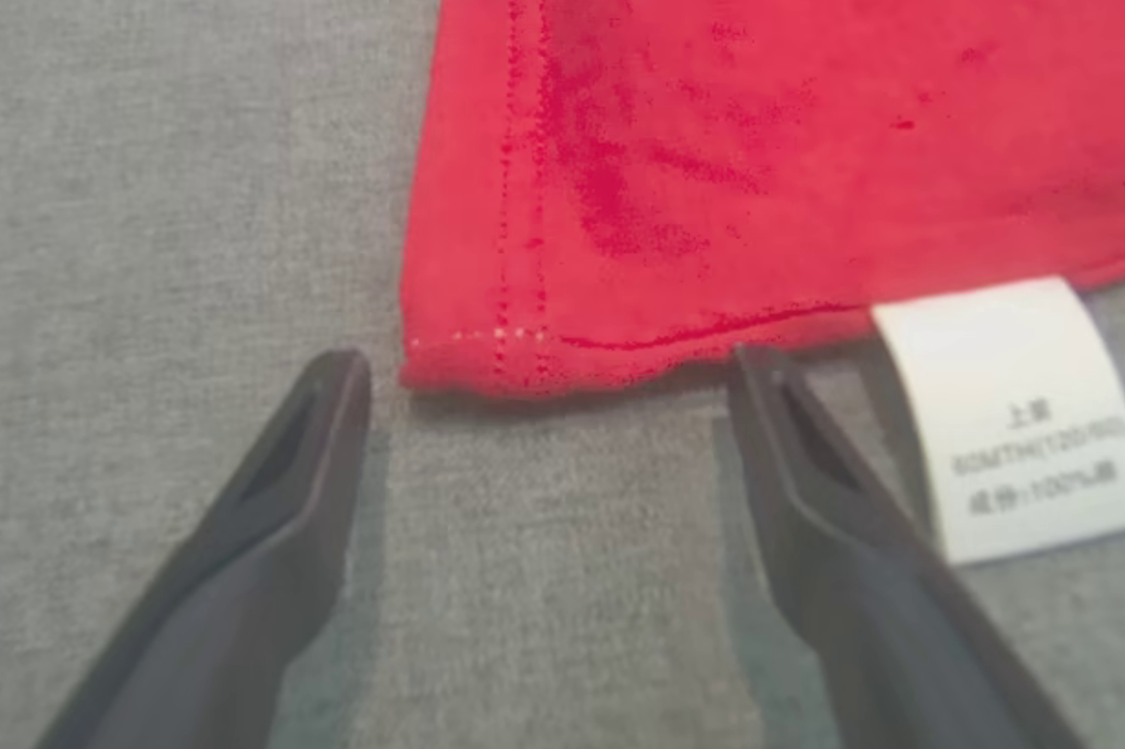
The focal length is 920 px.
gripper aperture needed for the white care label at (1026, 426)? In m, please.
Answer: 0.024 m.
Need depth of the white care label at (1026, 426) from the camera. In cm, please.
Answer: 10.5 cm.
